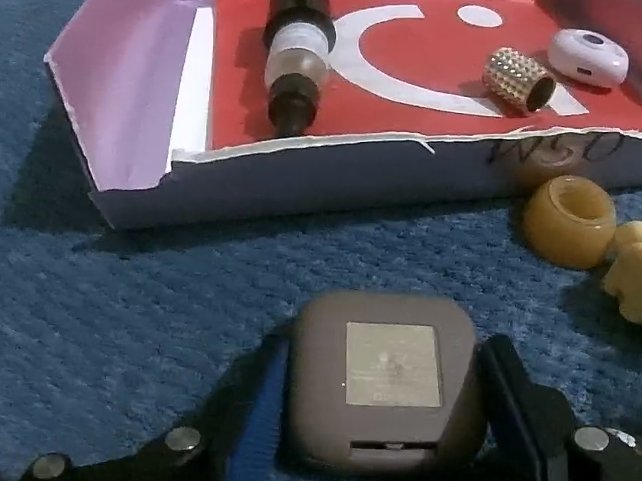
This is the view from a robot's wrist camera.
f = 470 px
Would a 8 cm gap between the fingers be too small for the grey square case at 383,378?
No.
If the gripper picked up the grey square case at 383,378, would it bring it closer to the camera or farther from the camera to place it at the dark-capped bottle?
Farther.
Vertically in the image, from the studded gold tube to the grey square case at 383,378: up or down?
Down.
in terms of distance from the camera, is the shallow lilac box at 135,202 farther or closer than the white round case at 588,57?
Closer.
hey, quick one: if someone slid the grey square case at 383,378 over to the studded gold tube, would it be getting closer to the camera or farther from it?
Farther.
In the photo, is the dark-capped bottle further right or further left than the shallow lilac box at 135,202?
Right.
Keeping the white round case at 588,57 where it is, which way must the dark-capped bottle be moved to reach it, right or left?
Right.
